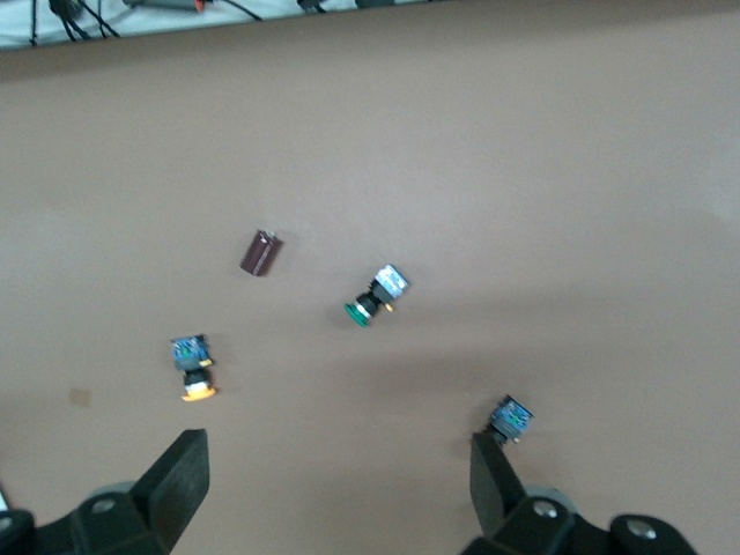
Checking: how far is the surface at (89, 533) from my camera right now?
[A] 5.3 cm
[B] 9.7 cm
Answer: B
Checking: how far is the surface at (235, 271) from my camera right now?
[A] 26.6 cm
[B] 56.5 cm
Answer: B
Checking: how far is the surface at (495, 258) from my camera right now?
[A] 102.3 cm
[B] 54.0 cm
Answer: B
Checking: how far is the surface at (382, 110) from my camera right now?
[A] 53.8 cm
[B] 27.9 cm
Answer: A
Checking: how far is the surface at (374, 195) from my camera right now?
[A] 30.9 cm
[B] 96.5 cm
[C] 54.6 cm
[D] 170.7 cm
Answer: C
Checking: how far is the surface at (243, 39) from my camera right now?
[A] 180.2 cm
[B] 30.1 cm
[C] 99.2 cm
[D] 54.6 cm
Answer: D
